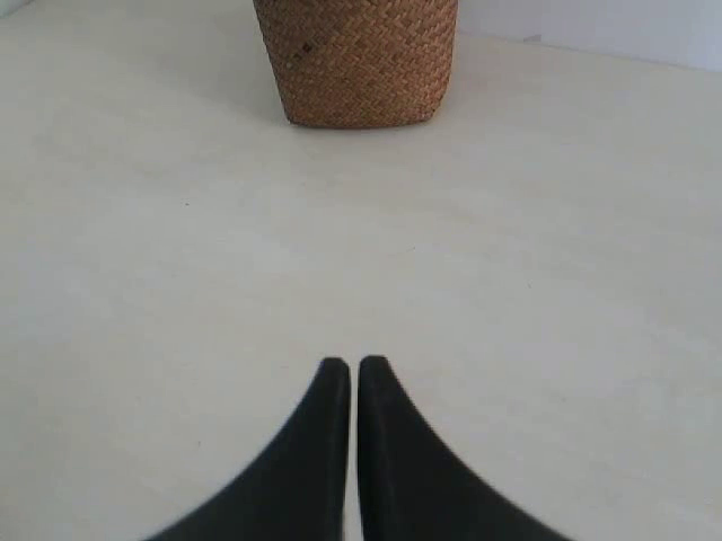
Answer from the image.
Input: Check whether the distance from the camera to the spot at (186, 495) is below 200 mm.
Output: no
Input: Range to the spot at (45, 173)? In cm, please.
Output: 60.7 cm
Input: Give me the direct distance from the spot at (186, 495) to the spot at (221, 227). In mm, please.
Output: 242 mm
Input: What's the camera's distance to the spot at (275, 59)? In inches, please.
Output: 22.0 in
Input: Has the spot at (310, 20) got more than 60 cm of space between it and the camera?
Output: no
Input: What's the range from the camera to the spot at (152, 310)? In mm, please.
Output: 466 mm
